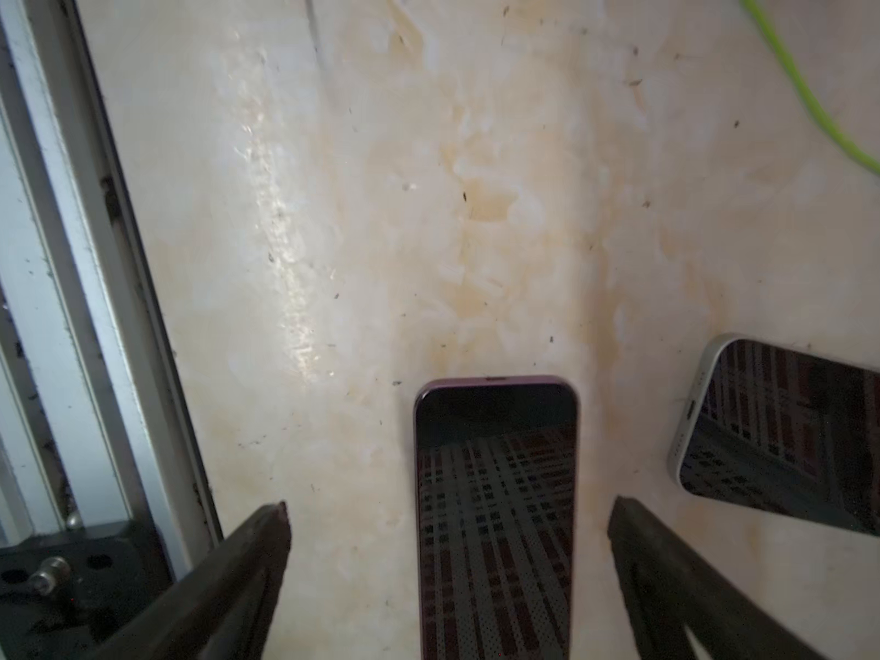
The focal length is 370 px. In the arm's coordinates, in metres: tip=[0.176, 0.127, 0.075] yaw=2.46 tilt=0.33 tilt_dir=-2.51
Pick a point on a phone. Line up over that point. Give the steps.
Phone: at (496, 429)
Where the gripper would land: (431, 422)
Gap right in the image: about 0.029 m
Gap up in the image: about -0.004 m
Image right, in the arm's axes = (cos(yaw), sin(yaw)) = (cos(2.46), sin(2.46)) = (-0.777, 0.630)
Image up, in the arm's axes = (-sin(yaw), cos(yaw)) = (-0.630, -0.777)
Move = gap right * image right + gap up * image up = 0.029 * (-0.777, 0.630) + (-0.004) * (-0.630, -0.777) = (-0.020, 0.021) m
Goal = tip + move = (0.176, 0.127) + (-0.020, 0.021) = (0.156, 0.148) m
Length of the move = sqrt((-0.020)^2 + 0.021^2) = 0.029 m
Lined up before the move (within 0.02 m)? 0.029 >= 0.02, so no
